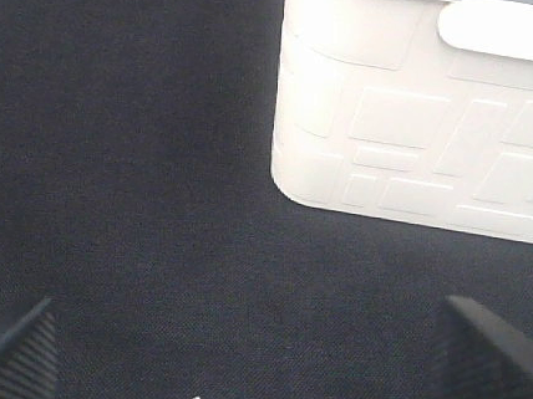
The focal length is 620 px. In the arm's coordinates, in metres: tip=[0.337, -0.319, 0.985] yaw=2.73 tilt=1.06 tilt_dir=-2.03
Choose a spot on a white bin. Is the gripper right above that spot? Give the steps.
White bin: pixel (456, 116)
Spot straight below the gripper: below the image
Gap right in the image ≈ 0.132 m
Gap up in the image ≈ 0.194 m
Image right, in the arm's axes = (cos(yaw), sin(yaw)) = (cos(2.73), sin(2.73)) = (-0.916, 0.400)
Image up, in the arm's axes = (-sin(yaw), cos(yaw)) = (-0.400, -0.916)
Move = gap right × image right + gap up × image up = 0.132 × (-0.916, 0.400) + 0.194 × (-0.400, -0.916) = (-0.199, -0.125) m
Goal = tip + move = (0.337, -0.319) + (-0.199, -0.125) = (0.138, -0.444) m
Length of the move = √((-0.199)² + (-0.125)²) = 0.235 m
Lined up (within 0.02 m)? 0.235 ≥ 0.02, so no
